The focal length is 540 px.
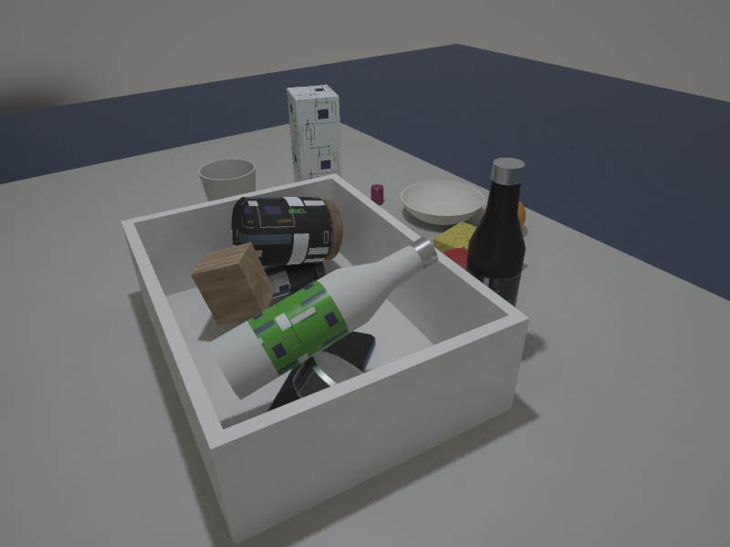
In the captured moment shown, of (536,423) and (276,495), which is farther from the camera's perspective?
(536,423)

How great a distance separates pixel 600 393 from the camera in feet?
1.909

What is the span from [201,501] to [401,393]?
0.204 metres

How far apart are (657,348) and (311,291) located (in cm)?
43.1

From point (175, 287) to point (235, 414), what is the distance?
25.4 centimetres

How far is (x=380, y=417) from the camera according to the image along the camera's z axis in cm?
45.8

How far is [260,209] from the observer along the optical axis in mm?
651

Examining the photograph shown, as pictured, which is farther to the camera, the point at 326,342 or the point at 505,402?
the point at 505,402

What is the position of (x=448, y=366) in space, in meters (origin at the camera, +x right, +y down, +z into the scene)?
(0.073, 0.082, 0.472)

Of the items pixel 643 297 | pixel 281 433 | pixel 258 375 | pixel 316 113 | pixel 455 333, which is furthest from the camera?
pixel 316 113

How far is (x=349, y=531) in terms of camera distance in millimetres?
452

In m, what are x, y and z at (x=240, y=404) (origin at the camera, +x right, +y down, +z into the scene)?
(-0.132, 0.139, 0.569)

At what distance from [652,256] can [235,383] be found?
7.604 feet

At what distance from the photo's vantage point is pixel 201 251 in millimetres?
730

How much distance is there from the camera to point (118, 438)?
53.6 centimetres

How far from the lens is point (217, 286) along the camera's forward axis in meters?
0.609

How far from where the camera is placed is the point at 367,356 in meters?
0.618

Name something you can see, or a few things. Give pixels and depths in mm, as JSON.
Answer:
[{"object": "jar", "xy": [288, 229], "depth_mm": 660}, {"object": "box", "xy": [314, 131], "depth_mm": 847}, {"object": "cylinder", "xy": [377, 193], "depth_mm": 961}, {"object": "bowl", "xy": [442, 201], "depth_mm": 968}]
